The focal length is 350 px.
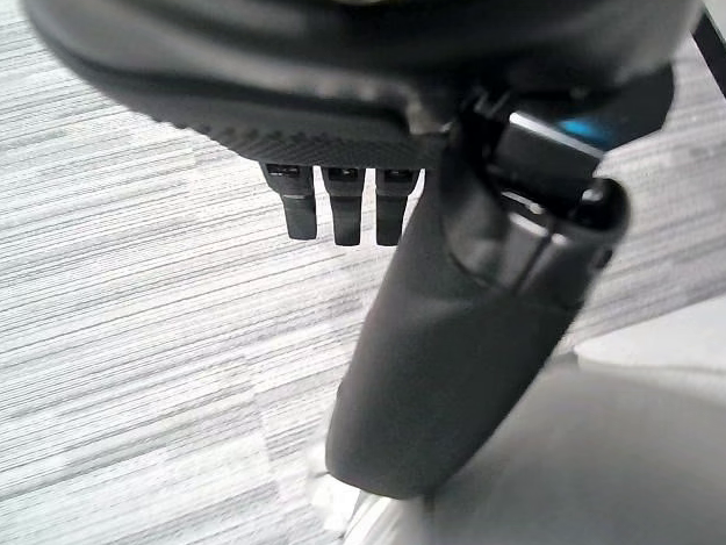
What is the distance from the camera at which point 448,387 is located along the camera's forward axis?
0.087 m

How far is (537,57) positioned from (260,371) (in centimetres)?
57.6

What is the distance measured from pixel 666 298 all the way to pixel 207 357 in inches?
31.97

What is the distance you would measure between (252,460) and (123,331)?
28.6 centimetres

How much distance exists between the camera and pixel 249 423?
54.4cm

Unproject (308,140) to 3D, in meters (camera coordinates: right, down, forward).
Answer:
(-0.010, -0.024, 0.066)

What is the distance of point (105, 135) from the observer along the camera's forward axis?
2.095ft

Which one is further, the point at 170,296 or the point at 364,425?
the point at 170,296

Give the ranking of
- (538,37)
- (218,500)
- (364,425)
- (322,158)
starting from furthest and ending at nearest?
(218,500) → (364,425) → (322,158) → (538,37)

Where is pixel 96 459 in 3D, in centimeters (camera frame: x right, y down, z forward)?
(-39.2, 27.6, 52.6)

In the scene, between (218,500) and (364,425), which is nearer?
(364,425)

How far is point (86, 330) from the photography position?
22.40 inches

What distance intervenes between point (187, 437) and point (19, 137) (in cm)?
58.8

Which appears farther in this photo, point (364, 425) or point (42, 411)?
point (42, 411)

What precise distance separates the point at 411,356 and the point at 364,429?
39 millimetres

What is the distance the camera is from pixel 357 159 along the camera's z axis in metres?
0.075

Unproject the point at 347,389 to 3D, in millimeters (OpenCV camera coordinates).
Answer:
(-5, 38, 111)

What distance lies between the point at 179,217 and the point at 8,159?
30.7 centimetres

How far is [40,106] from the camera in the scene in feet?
2.113

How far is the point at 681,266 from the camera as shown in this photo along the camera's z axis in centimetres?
64.1

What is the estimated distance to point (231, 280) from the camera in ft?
1.947

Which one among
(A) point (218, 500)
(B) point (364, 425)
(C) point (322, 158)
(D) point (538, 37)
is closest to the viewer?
(D) point (538, 37)

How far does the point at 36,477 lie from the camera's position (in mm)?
516
